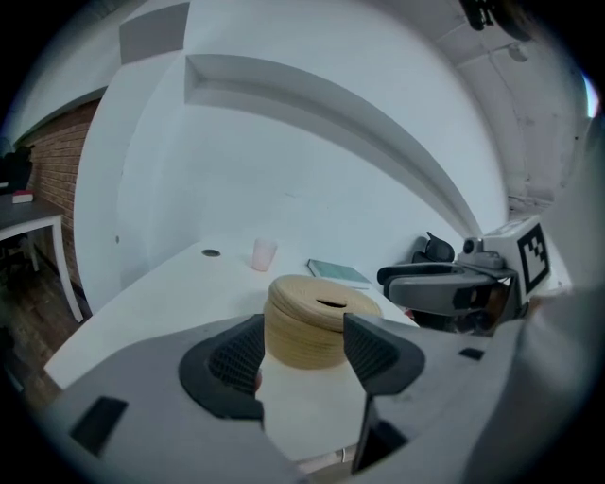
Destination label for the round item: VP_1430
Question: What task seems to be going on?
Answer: Picking up or placing an object at a table

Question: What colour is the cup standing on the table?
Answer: Pale pink

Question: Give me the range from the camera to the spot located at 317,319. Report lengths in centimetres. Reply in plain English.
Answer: About 17.1 cm from the camera.

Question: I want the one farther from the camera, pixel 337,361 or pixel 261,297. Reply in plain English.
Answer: pixel 261,297

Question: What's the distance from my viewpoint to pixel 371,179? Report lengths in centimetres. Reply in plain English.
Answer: Roughly 62.5 cm.

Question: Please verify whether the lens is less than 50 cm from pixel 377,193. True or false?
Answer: false

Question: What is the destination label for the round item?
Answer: The destination label for the round item is VP_1430.

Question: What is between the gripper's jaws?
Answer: A round tan object

